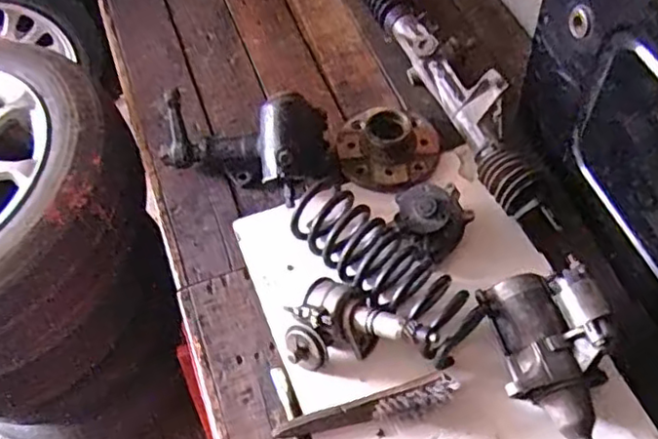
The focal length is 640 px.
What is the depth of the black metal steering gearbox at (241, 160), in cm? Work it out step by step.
Edge pixels: (160, 159), (338, 165)
Physical size ≈ 24.5 cm
Size in pixels = √((338 − 160)² + (165 − 159)²) = 178 px
Distance from the camera = focal length × physical size / size in pixels = 640 × 24.5 / 178 = 88.1 cm
